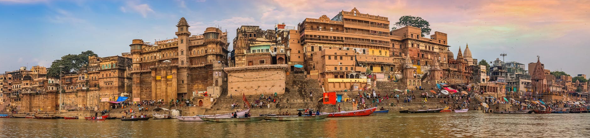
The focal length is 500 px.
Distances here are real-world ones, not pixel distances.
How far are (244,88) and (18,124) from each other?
935 inches

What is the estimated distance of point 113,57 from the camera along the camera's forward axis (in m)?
74.0

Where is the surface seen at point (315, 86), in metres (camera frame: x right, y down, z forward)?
(2.40, 2.10, 58.92)

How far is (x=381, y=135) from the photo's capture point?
28.6 meters

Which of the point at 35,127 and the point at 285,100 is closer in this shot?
the point at 35,127

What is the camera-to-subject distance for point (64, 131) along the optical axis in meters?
36.5

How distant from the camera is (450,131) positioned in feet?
100

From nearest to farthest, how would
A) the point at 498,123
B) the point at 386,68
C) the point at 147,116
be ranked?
1. the point at 498,123
2. the point at 147,116
3. the point at 386,68

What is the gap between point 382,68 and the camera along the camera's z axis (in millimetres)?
68512

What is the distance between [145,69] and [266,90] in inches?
829

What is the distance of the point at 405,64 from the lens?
67.6 meters

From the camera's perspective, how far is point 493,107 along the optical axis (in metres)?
56.9

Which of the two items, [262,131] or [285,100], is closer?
[262,131]

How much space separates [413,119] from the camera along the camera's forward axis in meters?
41.1

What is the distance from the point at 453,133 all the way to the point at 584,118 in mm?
21262

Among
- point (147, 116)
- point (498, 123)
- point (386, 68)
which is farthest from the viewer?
point (386, 68)

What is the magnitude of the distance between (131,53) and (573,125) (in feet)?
184

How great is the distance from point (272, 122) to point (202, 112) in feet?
50.8

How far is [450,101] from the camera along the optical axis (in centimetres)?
5930

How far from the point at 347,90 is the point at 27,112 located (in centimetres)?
5180

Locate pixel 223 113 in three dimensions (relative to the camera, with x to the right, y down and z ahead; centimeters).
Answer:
(-755, 471, 5252)

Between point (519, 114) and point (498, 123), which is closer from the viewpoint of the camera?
point (498, 123)

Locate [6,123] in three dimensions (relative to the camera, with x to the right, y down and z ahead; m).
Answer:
(-29.39, 5.59, 50.33)
